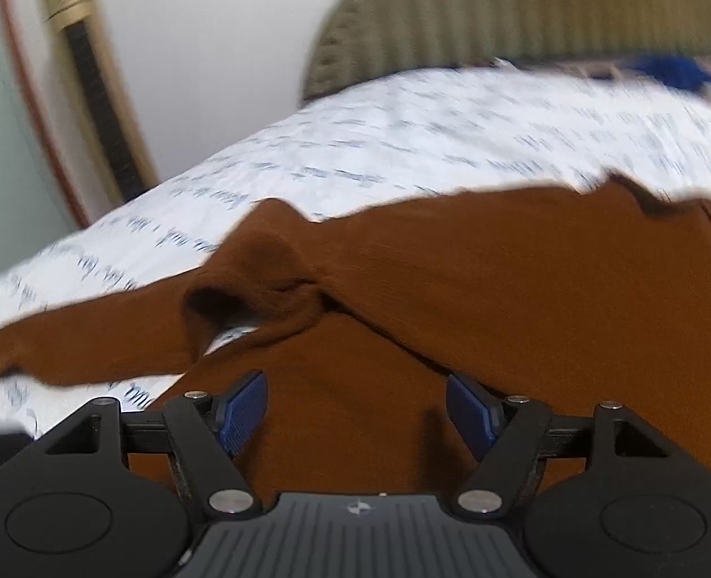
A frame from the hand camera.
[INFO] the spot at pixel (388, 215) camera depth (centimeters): 33
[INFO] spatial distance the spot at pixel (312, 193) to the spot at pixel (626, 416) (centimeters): 34
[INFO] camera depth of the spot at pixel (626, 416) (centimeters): 8
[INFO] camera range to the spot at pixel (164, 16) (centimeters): 83
